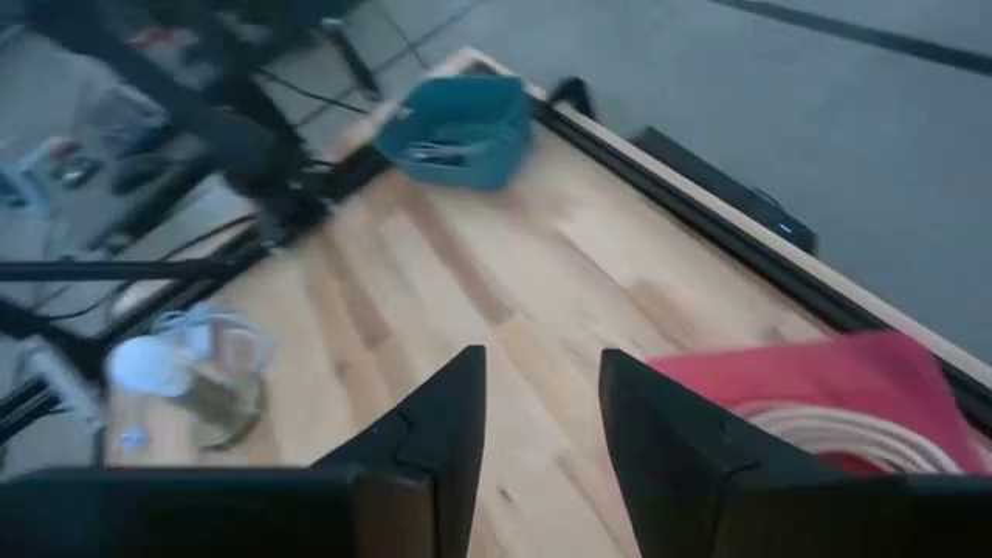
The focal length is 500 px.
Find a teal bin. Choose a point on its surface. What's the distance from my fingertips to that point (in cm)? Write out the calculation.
Where the fingertips would meet: at (546, 366), depth ≈ 10.9 cm
Teal bin: at (462, 138), depth ≈ 73.4 cm
Ahead = object depth - fingertip depth = 73.4 - 10.9 = 62.5 cm
Right of the fingertips ≈ -6.1 cm
Down from the fingertips ≈ -22.6 cm
Total distance = sqrt(ahead^2 + right^2 + down^2) = sqrt(62.5^2 + (-6.1)^2 + (-22.6)^2) = 66.7 cm
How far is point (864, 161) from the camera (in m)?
1.50
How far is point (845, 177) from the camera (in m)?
1.49
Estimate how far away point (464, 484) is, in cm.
7.8
